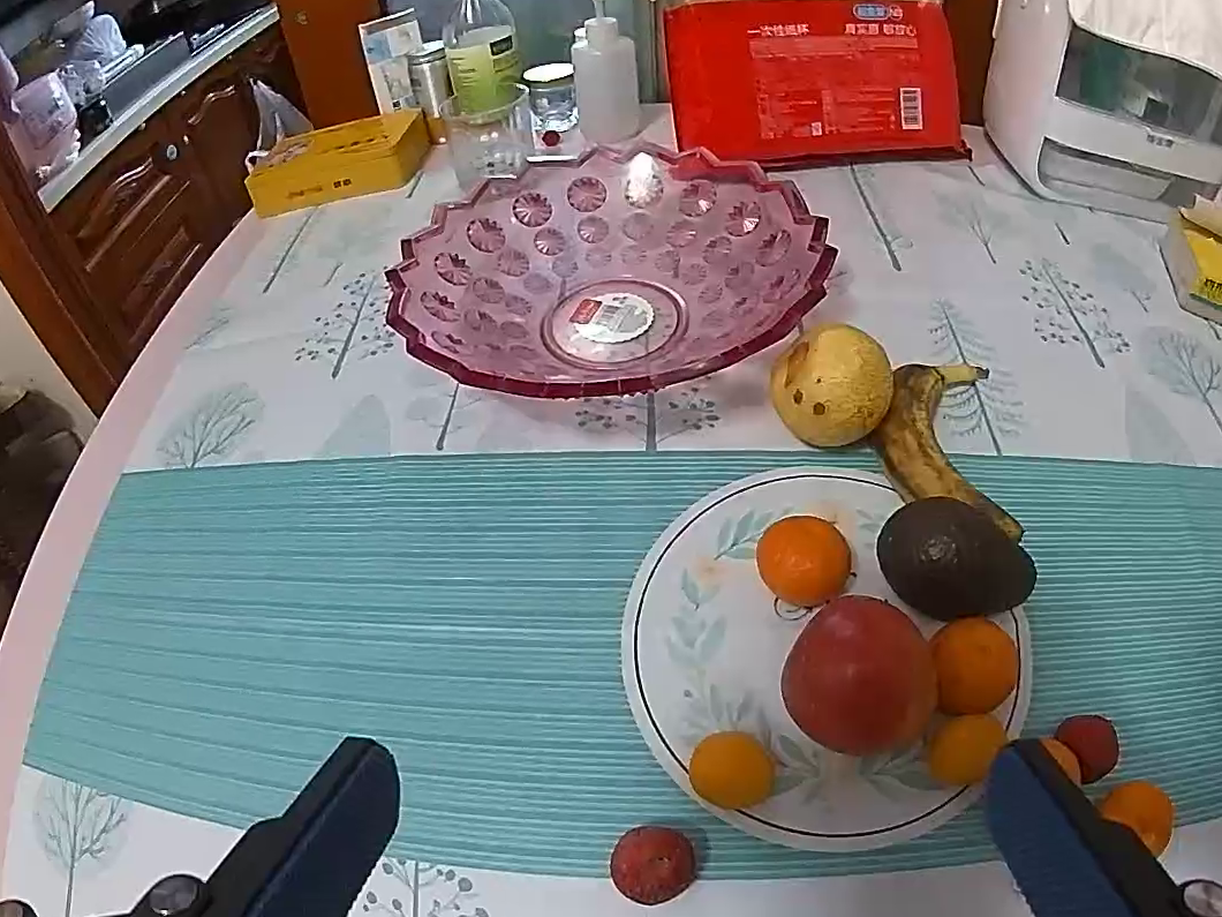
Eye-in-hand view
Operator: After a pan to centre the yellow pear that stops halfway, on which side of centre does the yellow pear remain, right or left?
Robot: right
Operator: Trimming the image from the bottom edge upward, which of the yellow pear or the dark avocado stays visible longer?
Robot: the yellow pear
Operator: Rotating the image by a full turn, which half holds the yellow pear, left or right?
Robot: right
